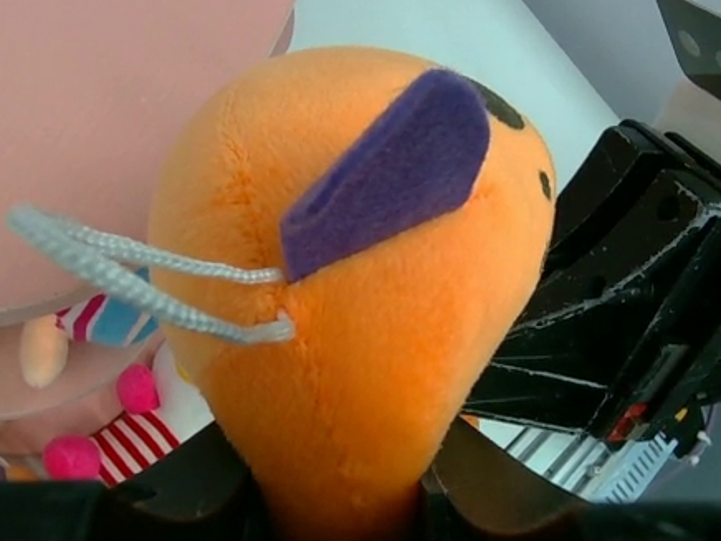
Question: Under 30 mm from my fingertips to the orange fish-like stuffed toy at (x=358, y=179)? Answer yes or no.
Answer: no

